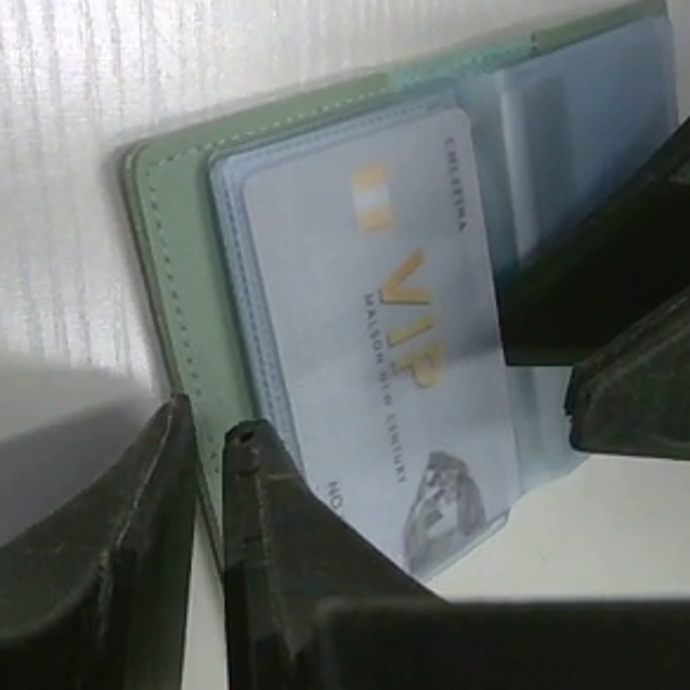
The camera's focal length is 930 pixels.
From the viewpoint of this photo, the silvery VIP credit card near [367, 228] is 0.171 metres away.
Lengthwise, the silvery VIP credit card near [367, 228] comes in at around 0.089 metres.
